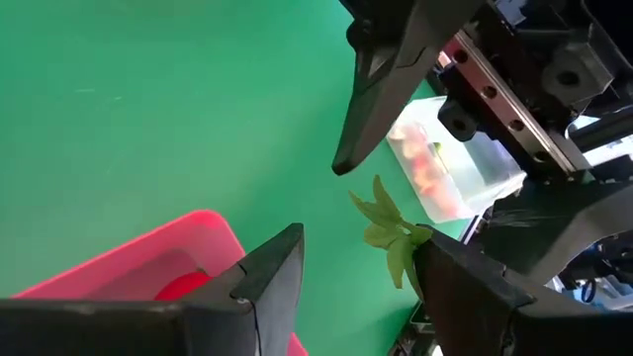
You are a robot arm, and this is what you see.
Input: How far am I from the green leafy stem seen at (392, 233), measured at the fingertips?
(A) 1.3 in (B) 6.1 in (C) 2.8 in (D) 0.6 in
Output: D
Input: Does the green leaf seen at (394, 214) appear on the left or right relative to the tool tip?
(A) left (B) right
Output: B
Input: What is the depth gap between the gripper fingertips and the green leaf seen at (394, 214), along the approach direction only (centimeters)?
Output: 0.7 cm
